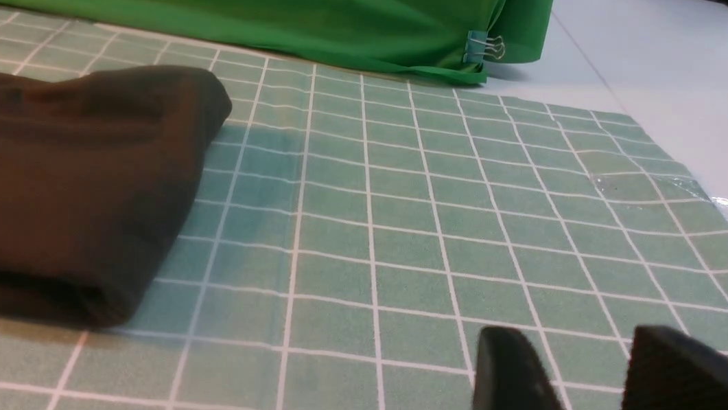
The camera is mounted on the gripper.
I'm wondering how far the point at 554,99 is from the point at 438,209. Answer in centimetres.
28.1
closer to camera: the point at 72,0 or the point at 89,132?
point at 89,132
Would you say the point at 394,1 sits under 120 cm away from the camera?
yes
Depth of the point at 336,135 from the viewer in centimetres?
50.7
